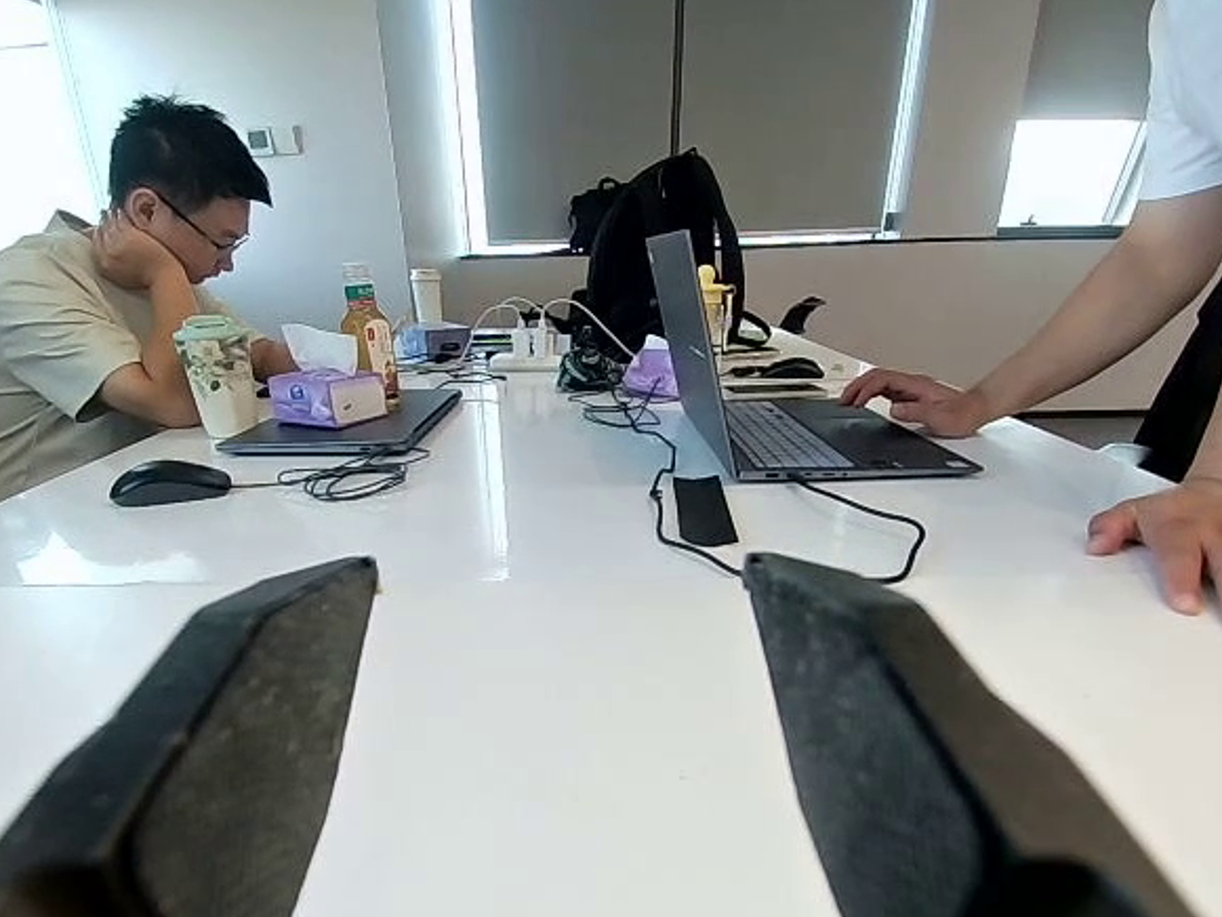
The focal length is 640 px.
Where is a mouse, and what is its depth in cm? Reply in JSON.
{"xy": [163, 482], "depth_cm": 63.2}
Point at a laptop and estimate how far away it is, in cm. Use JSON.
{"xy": [381, 436], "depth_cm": 78.2}
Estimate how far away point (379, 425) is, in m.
0.825
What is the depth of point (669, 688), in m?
0.351
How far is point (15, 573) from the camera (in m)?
0.497
